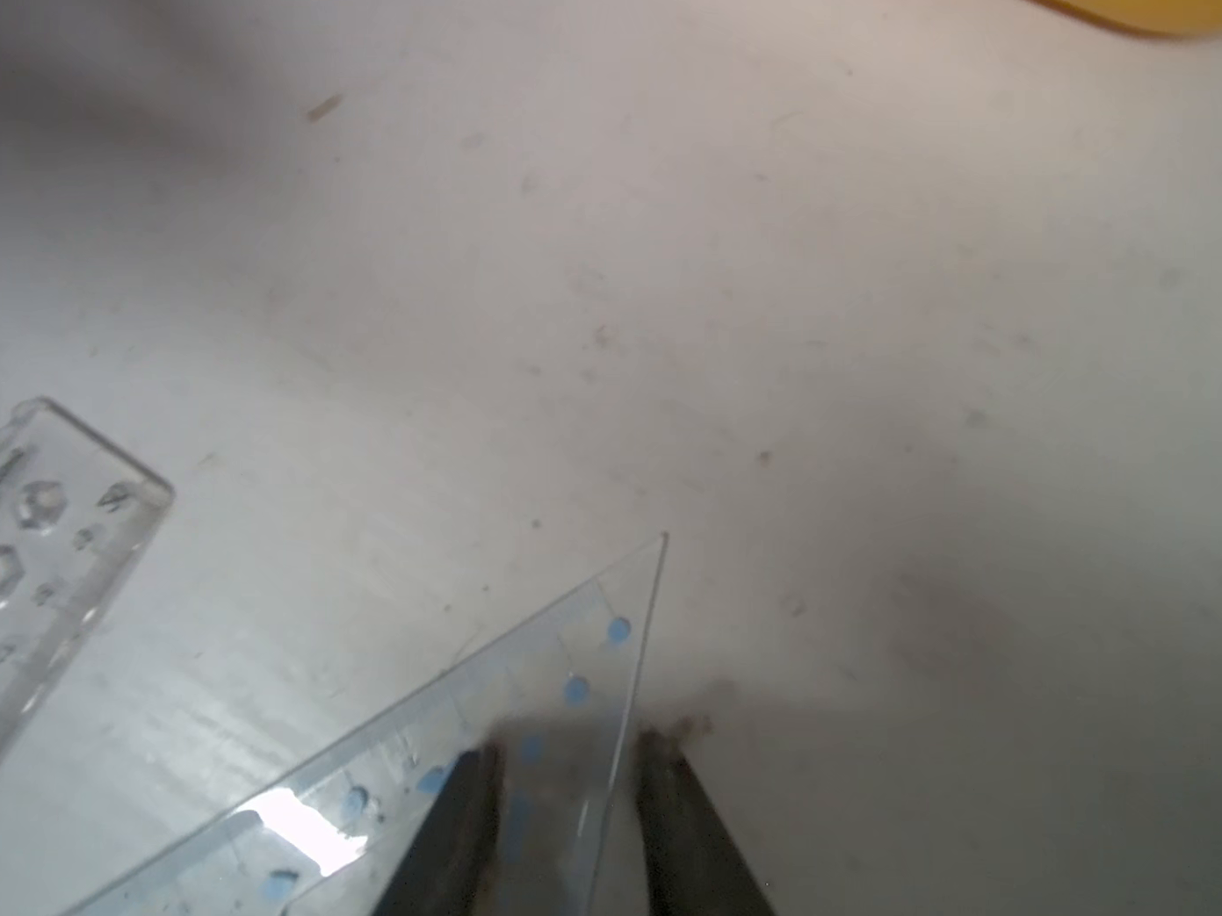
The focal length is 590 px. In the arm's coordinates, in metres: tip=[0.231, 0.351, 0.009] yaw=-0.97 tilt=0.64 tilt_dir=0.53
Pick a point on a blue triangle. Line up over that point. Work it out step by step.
Blue triangle: pixel (495, 679)
Where the gripper would land: (566, 778)
Gap right in the image ≈ -0.012 m
Gap up in the image ≈ 0.014 m
Image right, in the arm's axes = (cos(yaw), sin(yaw)) = (cos(-0.97), sin(-0.97)) = (0.565, -0.825)
Image up, in the arm's axes = (-sin(yaw), cos(yaw)) = (0.825, 0.565)
Move = gap right × image right + gap up × image up = -0.012 × (0.565, -0.825) + 0.014 × (0.825, 0.565) = (0.005, 0.018) m
Goal = tip + move = (0.231, 0.351) + (0.005, 0.018) = (0.236, 0.369) m
Distance to move = √(0.005² + 0.018²) = 0.019 m
Lined up already (within 0.02 m)? 0.019 < 0.02, so yes
